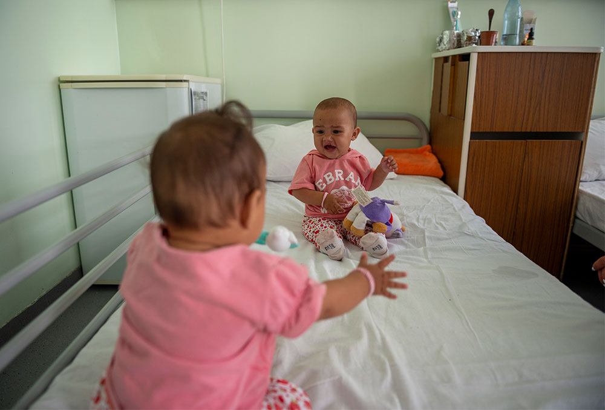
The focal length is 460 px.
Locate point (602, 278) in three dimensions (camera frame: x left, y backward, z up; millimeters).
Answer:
(-818, -1255, -200)

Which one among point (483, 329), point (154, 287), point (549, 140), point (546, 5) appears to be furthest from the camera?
point (546, 5)

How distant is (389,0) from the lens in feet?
8.85

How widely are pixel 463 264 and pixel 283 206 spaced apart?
855 millimetres

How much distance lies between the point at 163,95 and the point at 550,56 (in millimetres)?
1816

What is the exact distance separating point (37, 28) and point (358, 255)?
160 centimetres

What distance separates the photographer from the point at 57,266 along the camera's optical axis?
2098 mm

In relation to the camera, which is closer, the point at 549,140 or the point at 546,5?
the point at 549,140

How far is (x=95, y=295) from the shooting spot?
2.17m

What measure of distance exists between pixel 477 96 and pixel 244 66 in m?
1.36

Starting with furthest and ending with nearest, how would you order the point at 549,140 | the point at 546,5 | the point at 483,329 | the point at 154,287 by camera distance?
the point at 546,5 > the point at 549,140 > the point at 483,329 > the point at 154,287

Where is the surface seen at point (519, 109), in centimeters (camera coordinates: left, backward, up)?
(-106, -224, 46)

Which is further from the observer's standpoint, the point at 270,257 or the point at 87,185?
the point at 87,185

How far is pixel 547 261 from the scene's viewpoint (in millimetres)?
2430

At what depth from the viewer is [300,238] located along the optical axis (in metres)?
1.68

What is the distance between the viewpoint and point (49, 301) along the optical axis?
2029 mm

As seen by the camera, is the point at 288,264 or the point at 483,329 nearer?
the point at 288,264

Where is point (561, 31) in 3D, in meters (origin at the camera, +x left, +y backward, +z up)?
(-1.52, -2.70, 1.02)

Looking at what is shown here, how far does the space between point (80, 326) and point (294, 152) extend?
1.26m

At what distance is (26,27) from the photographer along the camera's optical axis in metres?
1.83

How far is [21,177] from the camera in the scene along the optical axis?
1807mm

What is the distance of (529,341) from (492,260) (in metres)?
0.44

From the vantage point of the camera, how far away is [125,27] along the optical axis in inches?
107
